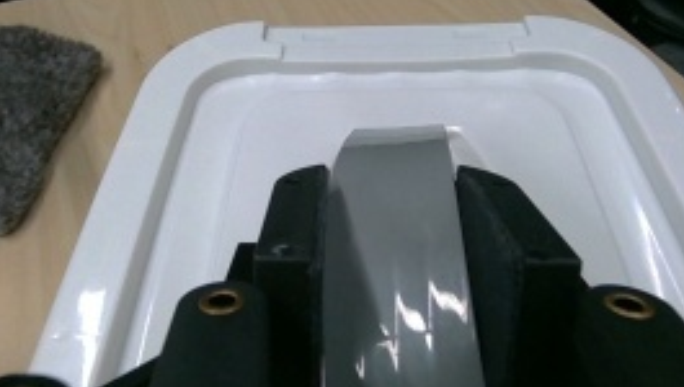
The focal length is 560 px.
distance from camera to the spot at x=628, y=295 (inches) = 2.7
deeper object, the spot at x=527, y=238 vs the spot at x=14, y=104 = spot at x=14, y=104
the spot at x=445, y=326 depth estimate (inches) = 3.1
estimated 3D distance, the spot at x=527, y=238 to the spot at x=251, y=107 (inches) = 5.0
the spot at x=135, y=39 depth value (inches) = 16.3
range to the spot at x=251, y=107 (inches) = 7.2
measured depth of the spot at x=620, y=326 (inches) = 2.5
